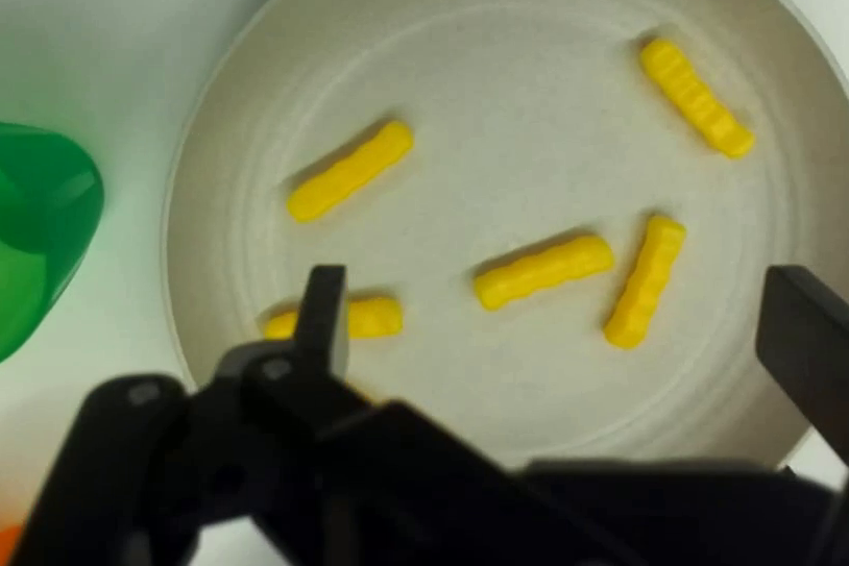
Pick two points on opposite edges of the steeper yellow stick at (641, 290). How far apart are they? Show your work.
Real size ≈ 5.3 cm
Edges: (618, 346), (671, 219)
Apparent size = √((671 − 618)² + (346 − 219)²) = 138 px
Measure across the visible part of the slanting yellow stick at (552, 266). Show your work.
Real size ≈ 5.4 cm
Edges: (476, 293), (609, 247)
Apparent size = √((609 − 476)² + (293 − 247)²) = 141 px
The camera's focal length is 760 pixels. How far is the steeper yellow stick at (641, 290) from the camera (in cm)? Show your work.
Distance from the camera = focal length × real size / apparent size = 760 × 5.3 / 138 = 29.2 cm
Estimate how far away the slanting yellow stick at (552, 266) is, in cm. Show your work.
Distance from the camera = focal length × real size / apparent size = 760 × 5.4 / 141 = 29.1 cm
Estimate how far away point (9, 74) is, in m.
0.29
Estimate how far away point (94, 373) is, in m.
0.32
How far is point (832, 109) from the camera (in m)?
0.26
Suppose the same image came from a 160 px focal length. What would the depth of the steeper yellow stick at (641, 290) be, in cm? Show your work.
Distance from the camera = focal length × real size / apparent size = 160 × 5.3 / 138 = 6.1 cm
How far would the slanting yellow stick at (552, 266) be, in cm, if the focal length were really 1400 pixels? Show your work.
Distance from the camera = focal length × real size / apparent size = 1400 × 5.4 / 141 = 53.6 cm
